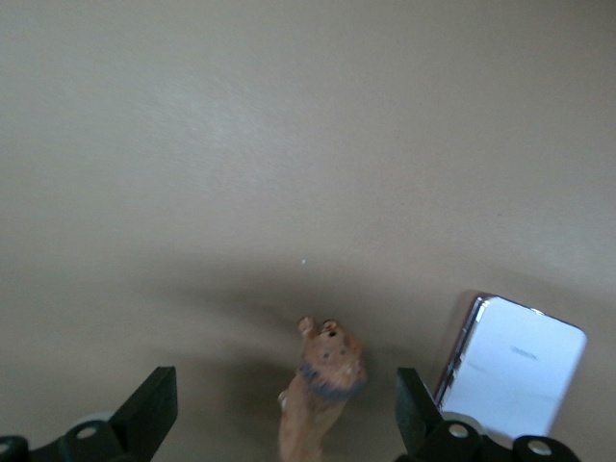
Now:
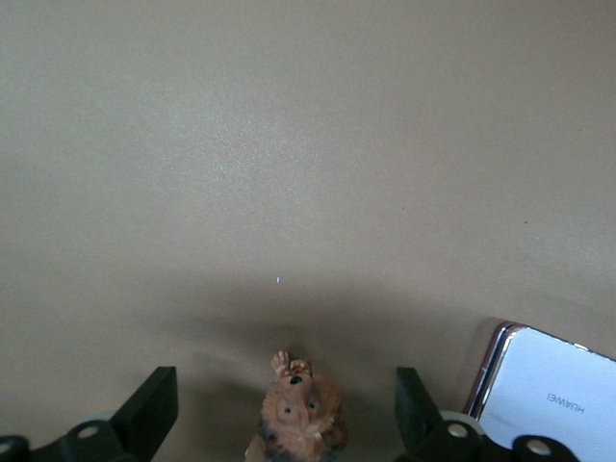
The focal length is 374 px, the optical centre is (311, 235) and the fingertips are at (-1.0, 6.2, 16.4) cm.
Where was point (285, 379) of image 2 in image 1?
[322, 334]
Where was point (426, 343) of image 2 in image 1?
[419, 310]
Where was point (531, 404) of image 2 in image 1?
[499, 355]
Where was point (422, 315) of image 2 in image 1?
[416, 288]
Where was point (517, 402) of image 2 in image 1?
[488, 354]
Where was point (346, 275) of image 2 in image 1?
[357, 258]
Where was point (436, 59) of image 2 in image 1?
[432, 80]
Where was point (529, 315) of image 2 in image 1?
[500, 287]
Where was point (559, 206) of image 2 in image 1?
[526, 201]
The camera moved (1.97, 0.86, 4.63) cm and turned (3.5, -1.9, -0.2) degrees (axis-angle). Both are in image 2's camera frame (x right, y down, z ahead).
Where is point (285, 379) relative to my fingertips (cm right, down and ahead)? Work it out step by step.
Match in image 1: (322, 334)
Lens distortion: small
Without the rotation = (322, 334) rotated by (-3.5, 1.9, 0.2) degrees = (334, 359)
Shift in x = 334 - 285 = 49 px
Pixels from centre = 334 - 311 = 23 px
Depth = (focal length * move right - pixels from centre * move ahead) / shift = (374 * 1.97 - 23 * 4.63) / 49 = (736.78 - 106.49) / 49 = 630.29 / 49 = 12.9 cm
Right of the camera = (x - centre x) * depth / focal length = (285 - 311) * 12.9 / 374 = -0.9 cm
Down from the camera = (y - centre y) * depth / focal length = (379 - 235) * 12.9 / 374 = 5.0 cm
Offset = (right, down, depth) - fingertips = (-0.9, 5.0, 12.9) - (-1.0, 6.2, 16.4) = (0.1, -1.2, -3.5) cm
If I closed now, would that point be between the fingertips? maybe
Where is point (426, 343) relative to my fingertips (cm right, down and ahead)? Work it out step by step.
Match in image 1: (419, 310)
Lens distortion: small
Without the rotation = (419, 310) rotated by (-3.5, 1.9, 0.2) degrees = (434, 335)
Shift in x = 434 - 426 = 8 px, too small to triangulate
Depth by eye ≈ 19.5 cm
Right of the camera = (x - centre x) * depth / focal length = (426 - 311) * 19.5 / 374 = 6.0 cm
Down from the camera = (y - centre y) * depth / focal length = (343 - 235) * 19.5 / 374 = 5.6 cm
Offset = (right, down, depth) - fingertips = (6.0, 5.6, 19.5) - (-1.0, 6.2, 16.4) = (7.0, -0.6, 3.1) cm
If I closed now, would that point be between the fingertips? no
